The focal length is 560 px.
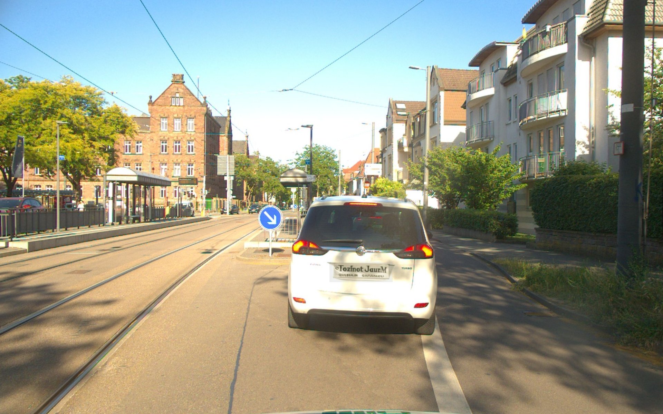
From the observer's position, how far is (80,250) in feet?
61.3

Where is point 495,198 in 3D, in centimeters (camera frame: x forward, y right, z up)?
(2944, 839, 25)

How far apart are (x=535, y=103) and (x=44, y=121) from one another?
45105 millimetres

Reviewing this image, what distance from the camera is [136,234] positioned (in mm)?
27330

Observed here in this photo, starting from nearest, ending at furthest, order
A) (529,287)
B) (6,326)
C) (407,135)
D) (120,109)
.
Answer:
(6,326) → (529,287) → (120,109) → (407,135)

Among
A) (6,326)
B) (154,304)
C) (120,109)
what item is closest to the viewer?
(6,326)

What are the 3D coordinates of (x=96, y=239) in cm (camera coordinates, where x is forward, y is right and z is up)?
(2280, -984, -138)

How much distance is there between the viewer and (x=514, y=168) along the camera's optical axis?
109ft

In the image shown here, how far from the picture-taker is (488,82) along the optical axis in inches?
1531

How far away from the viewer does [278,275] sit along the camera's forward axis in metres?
12.0

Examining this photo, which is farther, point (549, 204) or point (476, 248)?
point (476, 248)

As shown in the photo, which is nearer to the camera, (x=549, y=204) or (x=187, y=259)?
(x=187, y=259)

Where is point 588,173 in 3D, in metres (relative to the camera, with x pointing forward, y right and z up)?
(17.28, 7.79, 0.89)

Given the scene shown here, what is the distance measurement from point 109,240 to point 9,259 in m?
7.77

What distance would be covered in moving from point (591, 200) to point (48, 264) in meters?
14.6

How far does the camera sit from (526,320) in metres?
7.88

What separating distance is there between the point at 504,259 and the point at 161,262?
9.18m

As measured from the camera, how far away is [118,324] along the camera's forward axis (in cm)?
719

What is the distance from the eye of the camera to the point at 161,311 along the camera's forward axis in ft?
26.3

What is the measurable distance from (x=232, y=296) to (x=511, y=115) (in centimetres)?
2817

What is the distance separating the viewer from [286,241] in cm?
1837

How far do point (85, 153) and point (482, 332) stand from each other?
51.6 metres

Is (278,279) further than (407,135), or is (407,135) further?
(407,135)
